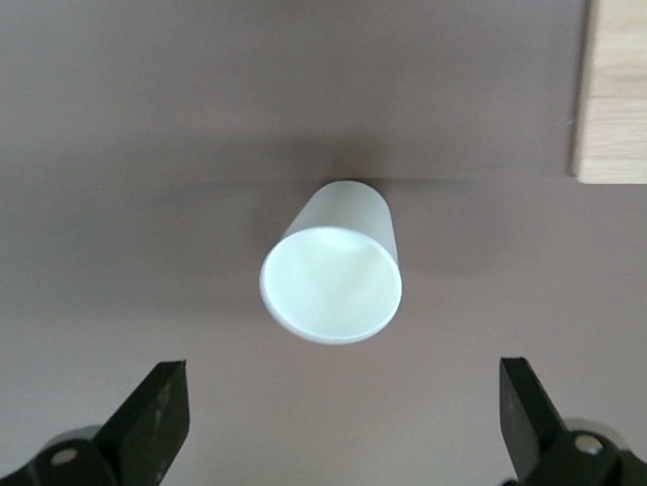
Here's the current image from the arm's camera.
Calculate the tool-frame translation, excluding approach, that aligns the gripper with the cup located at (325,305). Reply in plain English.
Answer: The in-plane displacement from the gripper axis to the cup located at (325,305) amounts to 2.0 centimeters left and 3.8 centimeters down.
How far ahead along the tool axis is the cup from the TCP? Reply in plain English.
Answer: The approach-axis offset between the TCP and the cup is 15.4 centimeters.
